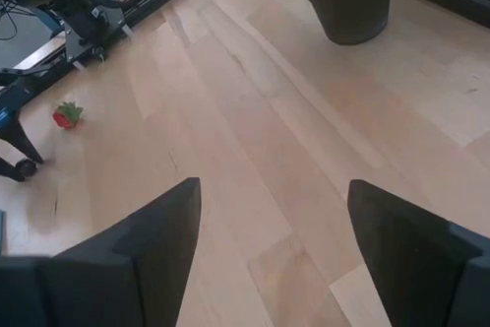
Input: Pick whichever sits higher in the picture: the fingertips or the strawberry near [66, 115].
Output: The strawberry near [66, 115].
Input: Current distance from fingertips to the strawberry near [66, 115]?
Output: 0.447 metres.
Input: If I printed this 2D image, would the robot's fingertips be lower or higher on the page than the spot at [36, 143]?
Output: Lower.
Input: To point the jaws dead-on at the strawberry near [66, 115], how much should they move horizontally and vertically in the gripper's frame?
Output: Left: 0.269 metres, down: 0.059 metres.
